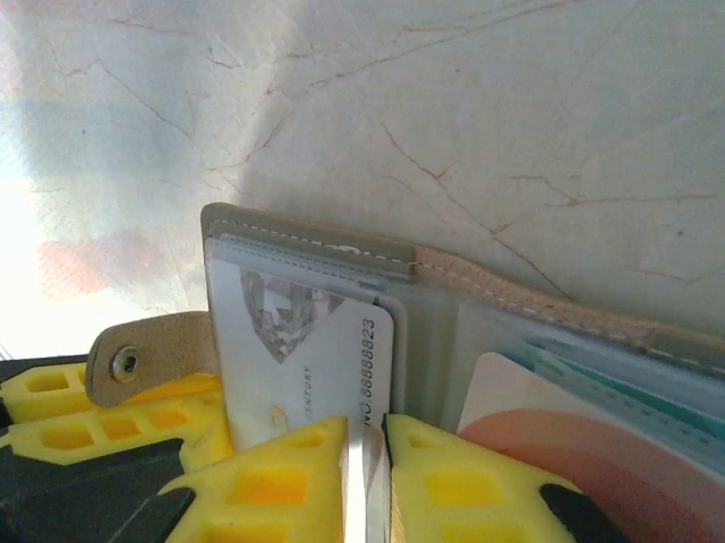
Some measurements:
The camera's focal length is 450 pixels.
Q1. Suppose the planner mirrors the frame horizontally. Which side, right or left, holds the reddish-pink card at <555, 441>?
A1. left

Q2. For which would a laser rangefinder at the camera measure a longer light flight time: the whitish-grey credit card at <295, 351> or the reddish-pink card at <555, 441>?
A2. the whitish-grey credit card

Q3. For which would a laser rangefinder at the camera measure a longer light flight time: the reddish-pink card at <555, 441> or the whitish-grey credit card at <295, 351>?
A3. the whitish-grey credit card

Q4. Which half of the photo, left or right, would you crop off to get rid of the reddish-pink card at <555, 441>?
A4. right

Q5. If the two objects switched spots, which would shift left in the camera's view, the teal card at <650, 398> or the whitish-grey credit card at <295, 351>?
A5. the teal card

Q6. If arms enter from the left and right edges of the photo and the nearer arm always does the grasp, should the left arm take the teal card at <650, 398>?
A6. no

